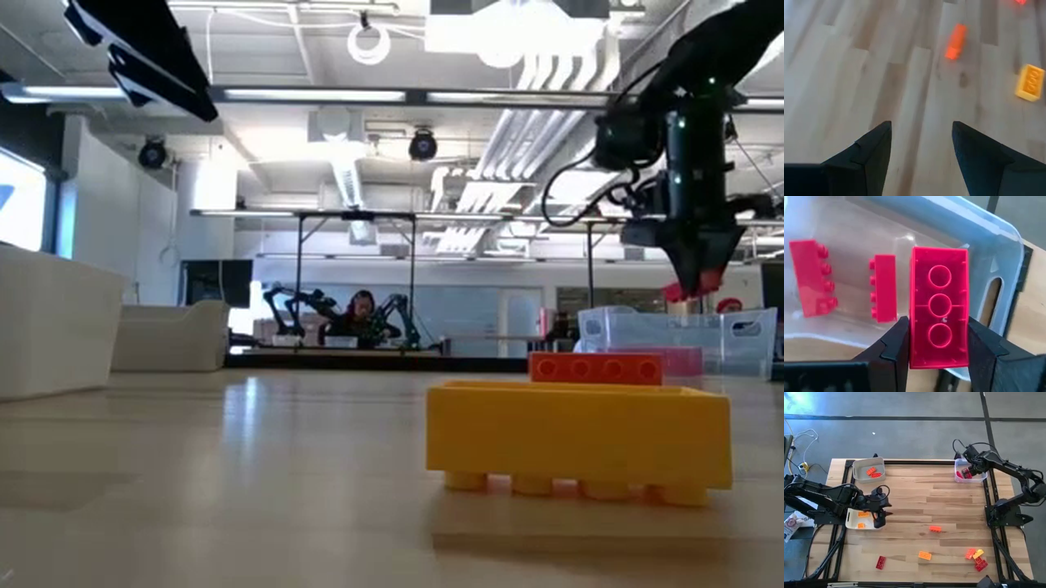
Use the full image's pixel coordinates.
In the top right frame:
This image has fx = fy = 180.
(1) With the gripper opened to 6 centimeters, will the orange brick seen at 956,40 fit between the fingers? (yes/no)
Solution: Yes
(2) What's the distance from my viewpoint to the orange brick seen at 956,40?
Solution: The depth is 33.7 centimeters.
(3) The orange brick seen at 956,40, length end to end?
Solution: Best guess, 7.2 centimeters.
